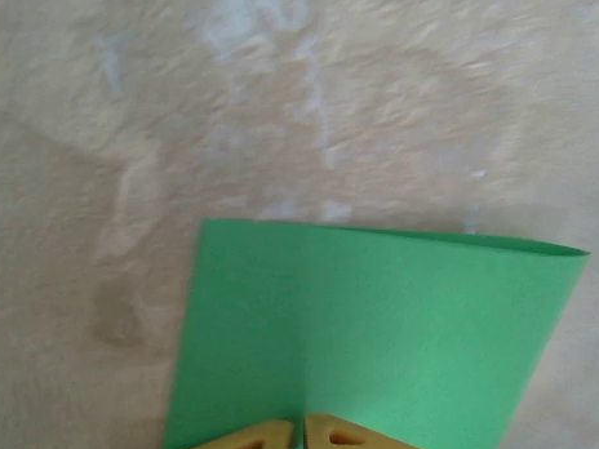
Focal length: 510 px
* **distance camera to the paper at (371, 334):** 9 cm
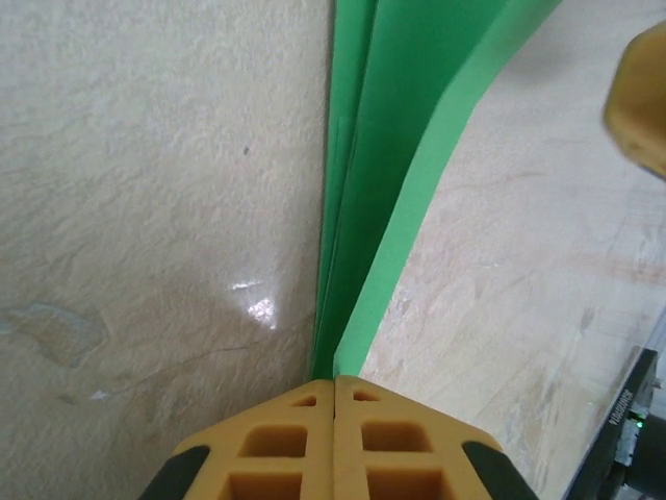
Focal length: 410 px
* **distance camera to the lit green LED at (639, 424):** 33 cm
